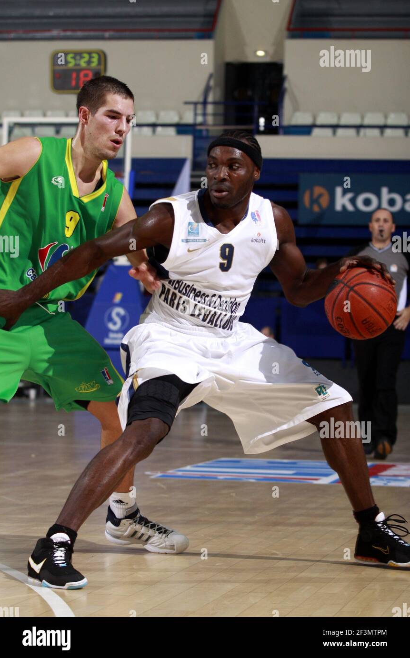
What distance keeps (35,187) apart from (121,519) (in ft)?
4.93

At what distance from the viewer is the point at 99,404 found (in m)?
7.30

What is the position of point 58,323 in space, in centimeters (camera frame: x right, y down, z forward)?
(-64, -2, 716)

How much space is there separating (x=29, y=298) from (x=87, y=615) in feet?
5.86

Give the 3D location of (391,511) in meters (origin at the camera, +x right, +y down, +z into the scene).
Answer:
(1.01, 0.99, 8.86)

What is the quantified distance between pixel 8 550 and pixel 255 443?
1144 mm

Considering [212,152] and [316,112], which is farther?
[316,112]

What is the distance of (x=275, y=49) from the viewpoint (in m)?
35.6

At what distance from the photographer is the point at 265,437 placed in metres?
6.97

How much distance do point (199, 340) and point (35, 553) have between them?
1.41 metres

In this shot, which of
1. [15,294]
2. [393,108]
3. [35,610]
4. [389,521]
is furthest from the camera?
[393,108]

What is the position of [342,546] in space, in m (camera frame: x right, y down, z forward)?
(0.62, 0.98, 7.36)

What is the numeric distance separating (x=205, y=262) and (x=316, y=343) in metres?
19.7

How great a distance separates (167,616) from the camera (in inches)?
200

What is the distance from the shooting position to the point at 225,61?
118ft

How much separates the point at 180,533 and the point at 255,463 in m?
5.63

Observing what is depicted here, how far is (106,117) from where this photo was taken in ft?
22.7

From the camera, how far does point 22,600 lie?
17.6 ft

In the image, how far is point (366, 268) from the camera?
22.2ft

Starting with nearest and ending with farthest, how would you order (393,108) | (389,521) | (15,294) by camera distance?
(15,294) → (389,521) → (393,108)

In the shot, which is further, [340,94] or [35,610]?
[340,94]

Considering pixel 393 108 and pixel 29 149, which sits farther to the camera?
pixel 393 108

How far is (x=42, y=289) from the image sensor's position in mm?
6480
